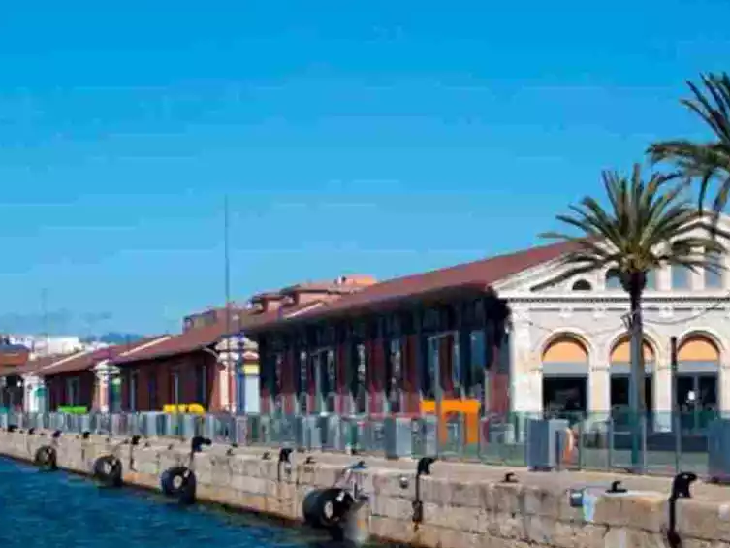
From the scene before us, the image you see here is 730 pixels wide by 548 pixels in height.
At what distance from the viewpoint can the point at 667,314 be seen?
7514 centimetres

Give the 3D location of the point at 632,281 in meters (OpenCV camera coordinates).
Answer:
(9.34, 0.27, 63.31)

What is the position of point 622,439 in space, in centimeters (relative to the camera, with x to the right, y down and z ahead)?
(497, 320, 3492)

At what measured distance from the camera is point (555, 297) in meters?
73.4

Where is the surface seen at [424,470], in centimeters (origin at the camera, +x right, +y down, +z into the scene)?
(116, 385, 3557)

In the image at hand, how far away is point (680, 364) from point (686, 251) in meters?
10.1

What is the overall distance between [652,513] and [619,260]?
38775 millimetres

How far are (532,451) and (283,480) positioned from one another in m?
10.2

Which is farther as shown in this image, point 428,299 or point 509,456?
point 428,299

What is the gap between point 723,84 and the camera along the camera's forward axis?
4806 centimetres

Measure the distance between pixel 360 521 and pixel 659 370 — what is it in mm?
38406

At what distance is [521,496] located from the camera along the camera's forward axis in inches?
1198

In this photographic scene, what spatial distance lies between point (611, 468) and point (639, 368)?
1021 inches

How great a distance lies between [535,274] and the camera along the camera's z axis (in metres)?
72.8

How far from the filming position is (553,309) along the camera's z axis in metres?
73.6

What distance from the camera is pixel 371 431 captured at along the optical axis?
49334mm

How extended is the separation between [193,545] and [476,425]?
7305 millimetres

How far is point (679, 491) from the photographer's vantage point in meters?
25.2

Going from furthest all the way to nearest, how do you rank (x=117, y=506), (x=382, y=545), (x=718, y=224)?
(x=718, y=224) → (x=117, y=506) → (x=382, y=545)

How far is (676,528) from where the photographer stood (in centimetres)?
2482

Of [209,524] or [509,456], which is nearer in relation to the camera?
[509,456]

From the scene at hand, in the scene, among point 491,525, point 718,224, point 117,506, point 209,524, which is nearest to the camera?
point 491,525
